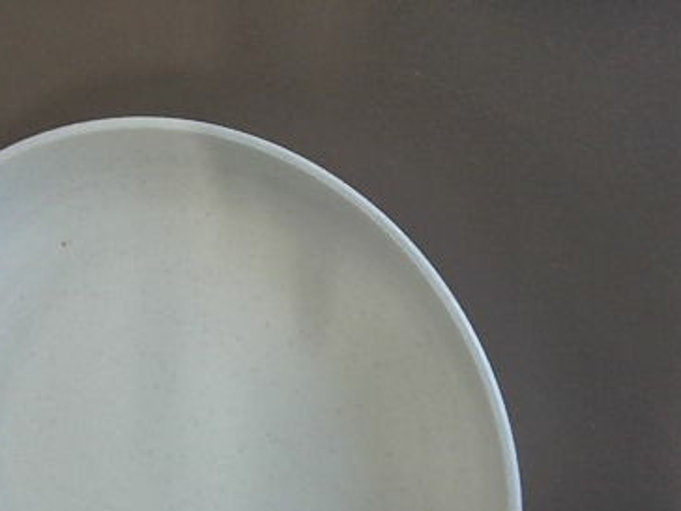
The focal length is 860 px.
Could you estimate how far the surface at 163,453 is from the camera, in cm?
26.6 centimetres
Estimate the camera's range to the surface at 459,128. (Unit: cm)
23.5 centimetres
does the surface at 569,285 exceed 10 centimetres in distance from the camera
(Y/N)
Y
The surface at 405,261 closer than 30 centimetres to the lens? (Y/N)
Y
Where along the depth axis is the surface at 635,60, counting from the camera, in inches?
8.7 inches
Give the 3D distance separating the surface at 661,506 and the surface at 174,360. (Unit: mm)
143 millimetres
